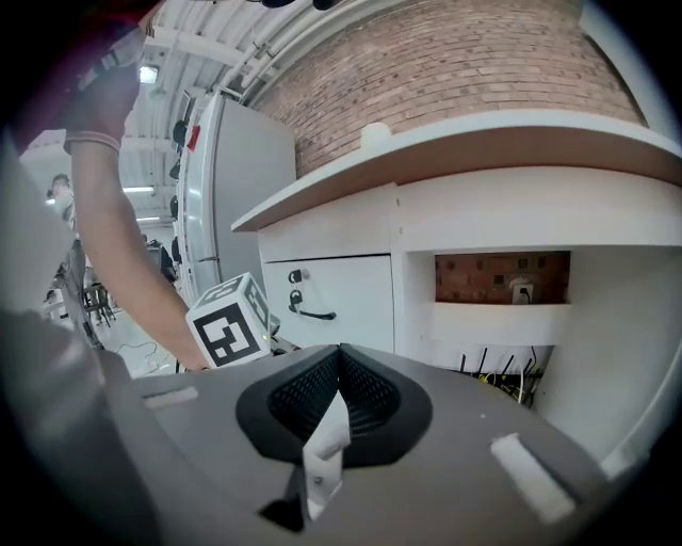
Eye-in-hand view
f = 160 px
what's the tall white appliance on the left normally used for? keeping food cold
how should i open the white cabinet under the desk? grip the dark handle on its front and pull gently, checking first that it isn't locked.
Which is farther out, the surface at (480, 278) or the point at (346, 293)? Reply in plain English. Probably the surface at (480, 278).
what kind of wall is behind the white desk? it's a reddish-brown brick wall.
